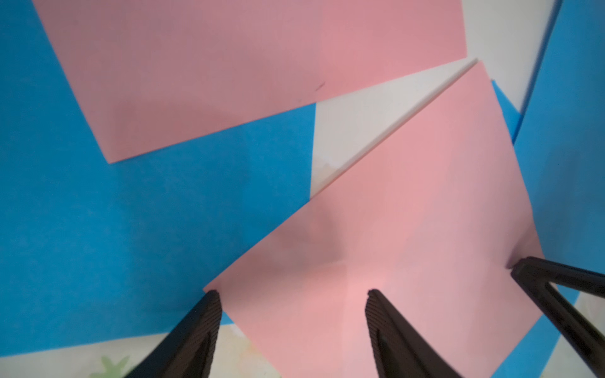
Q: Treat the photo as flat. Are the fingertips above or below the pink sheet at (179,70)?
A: below
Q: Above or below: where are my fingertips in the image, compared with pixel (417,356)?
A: above
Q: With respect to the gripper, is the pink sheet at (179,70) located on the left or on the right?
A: left
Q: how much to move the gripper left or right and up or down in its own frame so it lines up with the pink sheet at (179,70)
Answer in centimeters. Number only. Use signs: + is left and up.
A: (4.6, 8.8)
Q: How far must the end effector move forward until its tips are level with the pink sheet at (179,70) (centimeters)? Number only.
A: 3.0
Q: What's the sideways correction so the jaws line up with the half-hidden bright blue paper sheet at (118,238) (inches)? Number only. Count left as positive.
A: 2.8
